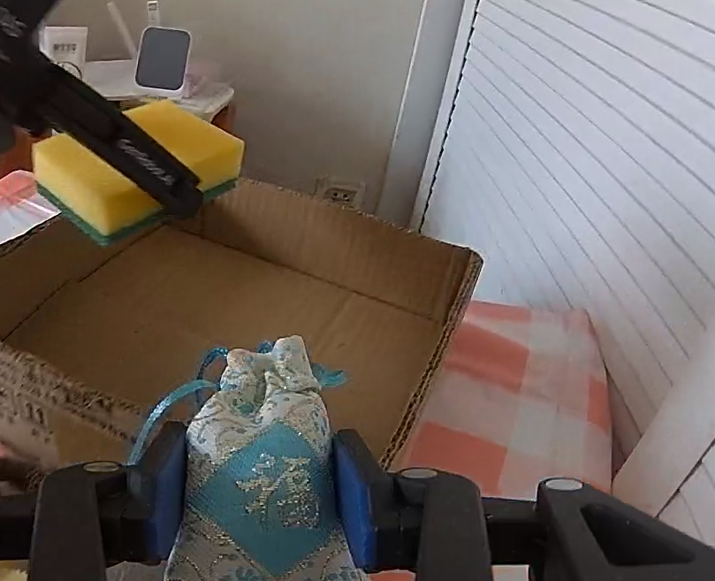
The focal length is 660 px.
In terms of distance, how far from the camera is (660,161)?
45.6 cm

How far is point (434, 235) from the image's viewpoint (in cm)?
102.8

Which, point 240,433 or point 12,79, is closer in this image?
point 240,433

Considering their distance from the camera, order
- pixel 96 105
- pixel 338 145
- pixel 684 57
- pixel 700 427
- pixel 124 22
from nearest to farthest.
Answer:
pixel 96 105 < pixel 700 427 < pixel 684 57 < pixel 124 22 < pixel 338 145

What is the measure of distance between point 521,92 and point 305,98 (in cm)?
41.4

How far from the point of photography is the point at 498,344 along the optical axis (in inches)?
18.86

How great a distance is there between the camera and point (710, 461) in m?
0.320

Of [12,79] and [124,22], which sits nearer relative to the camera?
[12,79]

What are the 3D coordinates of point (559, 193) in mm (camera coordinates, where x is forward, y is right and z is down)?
(625, 200, -94)

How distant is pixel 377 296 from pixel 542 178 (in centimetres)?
28.4

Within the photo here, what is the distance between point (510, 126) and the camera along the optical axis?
0.763m

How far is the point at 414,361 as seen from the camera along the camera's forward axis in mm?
429

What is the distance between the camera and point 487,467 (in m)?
0.377

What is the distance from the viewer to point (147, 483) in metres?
0.102

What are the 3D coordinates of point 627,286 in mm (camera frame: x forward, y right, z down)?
(492, 214, -3)

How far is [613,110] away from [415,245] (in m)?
0.233

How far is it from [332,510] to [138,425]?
0.527 feet
